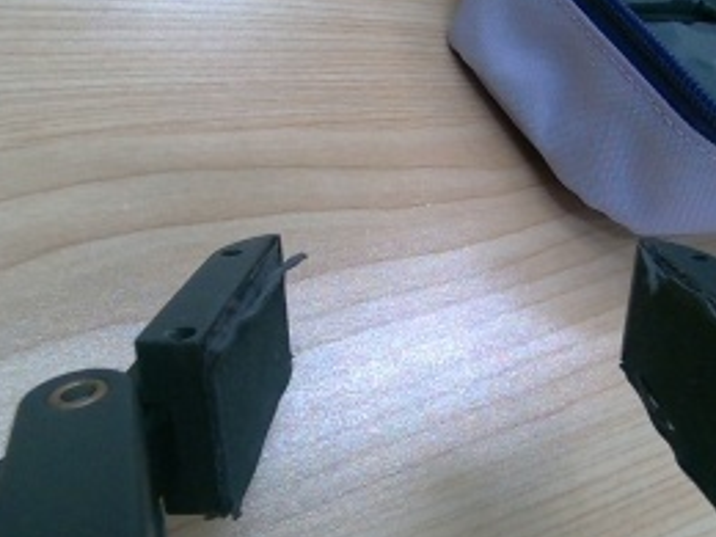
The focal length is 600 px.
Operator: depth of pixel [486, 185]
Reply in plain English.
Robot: The camera is 16.0 cm from pixel [486, 185].
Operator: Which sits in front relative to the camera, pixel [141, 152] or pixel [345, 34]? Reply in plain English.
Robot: Should be pixel [141, 152].
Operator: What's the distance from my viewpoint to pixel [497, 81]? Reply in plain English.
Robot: 17.1 cm.
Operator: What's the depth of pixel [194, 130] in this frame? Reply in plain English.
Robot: It's about 14.3 cm away.
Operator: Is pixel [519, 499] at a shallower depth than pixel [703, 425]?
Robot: no
